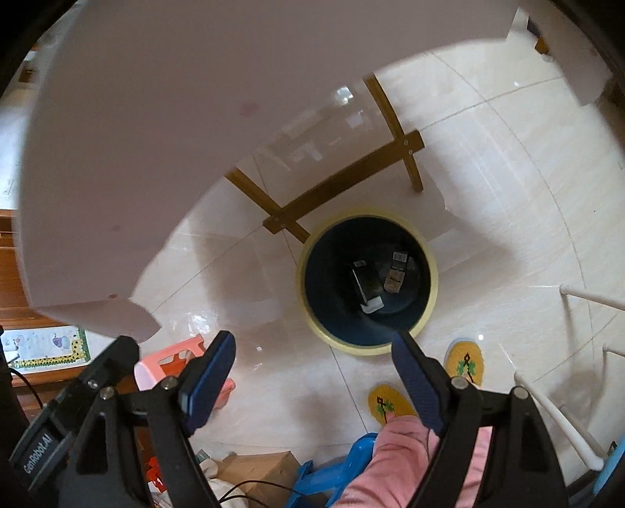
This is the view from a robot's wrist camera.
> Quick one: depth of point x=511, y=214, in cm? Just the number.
43.7
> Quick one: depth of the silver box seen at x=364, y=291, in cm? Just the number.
57.4
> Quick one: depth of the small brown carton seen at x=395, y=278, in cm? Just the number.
54.7
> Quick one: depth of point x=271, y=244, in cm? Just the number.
74.5
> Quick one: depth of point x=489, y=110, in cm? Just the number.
43.5
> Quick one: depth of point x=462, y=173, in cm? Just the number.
49.3
